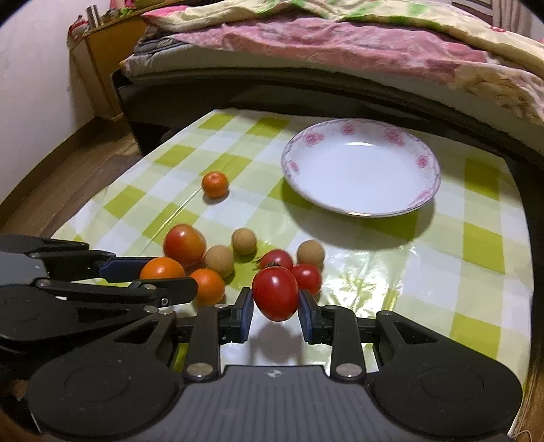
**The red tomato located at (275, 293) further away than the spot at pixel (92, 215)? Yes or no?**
no

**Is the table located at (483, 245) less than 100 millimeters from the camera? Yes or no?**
no

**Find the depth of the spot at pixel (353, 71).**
~288 millimeters

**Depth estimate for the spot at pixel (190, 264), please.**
~223 millimeters

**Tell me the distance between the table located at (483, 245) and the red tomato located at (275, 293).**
~230 millimeters

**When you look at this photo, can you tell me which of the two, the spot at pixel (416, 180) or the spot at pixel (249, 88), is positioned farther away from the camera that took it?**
the spot at pixel (249, 88)

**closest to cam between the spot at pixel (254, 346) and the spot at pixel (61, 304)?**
the spot at pixel (61, 304)

